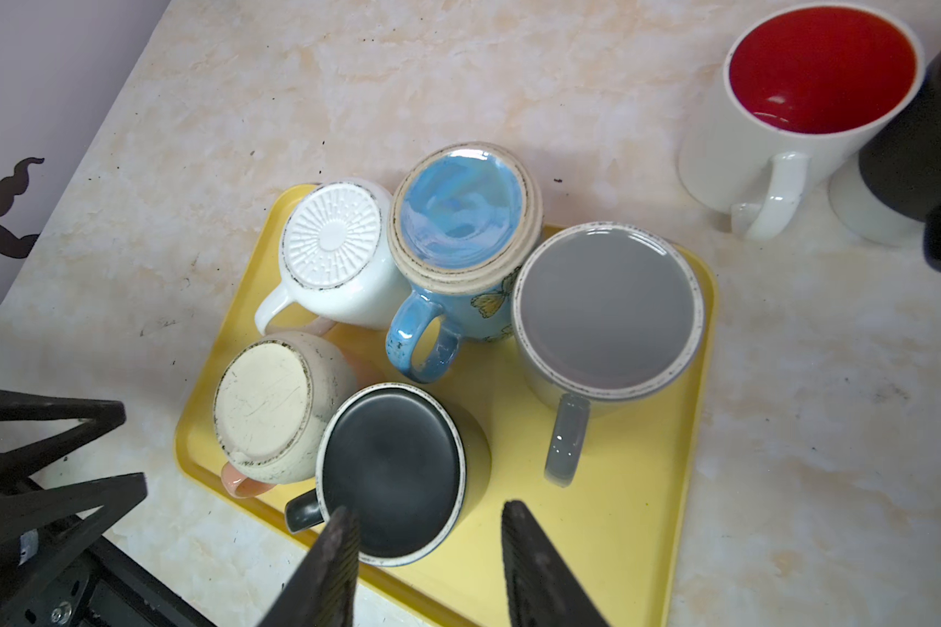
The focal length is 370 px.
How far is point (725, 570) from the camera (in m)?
0.211
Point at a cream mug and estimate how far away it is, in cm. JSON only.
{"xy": [291, 378], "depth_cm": 21.8}
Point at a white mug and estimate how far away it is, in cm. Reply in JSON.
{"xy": [821, 74], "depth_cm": 22.7}
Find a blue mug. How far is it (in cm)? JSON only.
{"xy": [466, 207], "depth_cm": 19.2}
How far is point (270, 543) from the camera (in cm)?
29.0
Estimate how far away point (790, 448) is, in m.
0.217
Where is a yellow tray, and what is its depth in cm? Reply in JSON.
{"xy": [609, 519], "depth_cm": 23.0}
